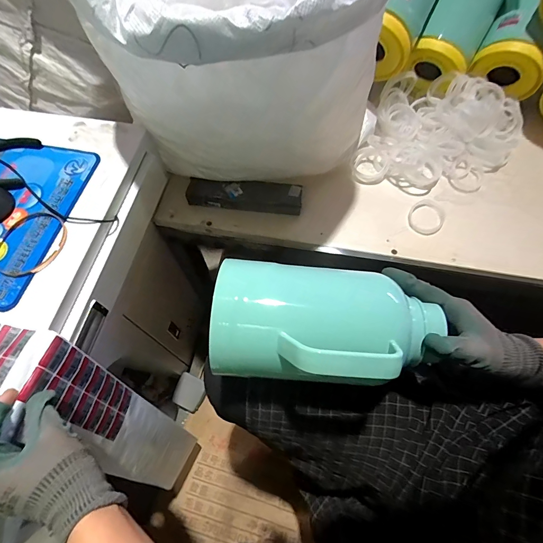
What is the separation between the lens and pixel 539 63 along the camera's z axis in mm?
701

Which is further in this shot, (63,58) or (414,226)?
(63,58)

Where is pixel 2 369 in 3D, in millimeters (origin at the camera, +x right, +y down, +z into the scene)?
(-281, 102, 350)

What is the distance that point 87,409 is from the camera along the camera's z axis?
1.338 feet

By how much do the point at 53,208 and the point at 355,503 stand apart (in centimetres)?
61.0

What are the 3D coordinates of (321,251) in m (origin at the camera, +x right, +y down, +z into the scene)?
(0.084, -0.034, 0.567)

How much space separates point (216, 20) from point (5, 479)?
0.42m

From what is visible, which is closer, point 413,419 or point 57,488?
point 57,488

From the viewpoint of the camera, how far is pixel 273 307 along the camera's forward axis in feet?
1.20

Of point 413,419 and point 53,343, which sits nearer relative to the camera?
point 53,343

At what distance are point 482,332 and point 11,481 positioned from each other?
466 millimetres

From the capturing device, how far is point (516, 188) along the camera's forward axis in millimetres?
642

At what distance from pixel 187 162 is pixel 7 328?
333mm

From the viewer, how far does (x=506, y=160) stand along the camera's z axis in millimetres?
665

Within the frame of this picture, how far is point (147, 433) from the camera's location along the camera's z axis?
1.830 ft

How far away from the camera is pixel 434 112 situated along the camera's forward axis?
0.69 m

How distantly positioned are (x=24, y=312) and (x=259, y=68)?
375 millimetres

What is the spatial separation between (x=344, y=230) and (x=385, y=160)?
0.18 m

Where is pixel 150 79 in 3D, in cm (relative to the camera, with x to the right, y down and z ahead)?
(-13.5, -21.5, 37.6)

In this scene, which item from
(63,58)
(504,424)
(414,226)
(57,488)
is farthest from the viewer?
(63,58)

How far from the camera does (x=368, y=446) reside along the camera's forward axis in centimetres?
42.5

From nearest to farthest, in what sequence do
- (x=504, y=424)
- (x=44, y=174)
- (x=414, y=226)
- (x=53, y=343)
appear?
1. (x=53, y=343)
2. (x=504, y=424)
3. (x=44, y=174)
4. (x=414, y=226)

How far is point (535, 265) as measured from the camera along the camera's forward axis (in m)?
0.56
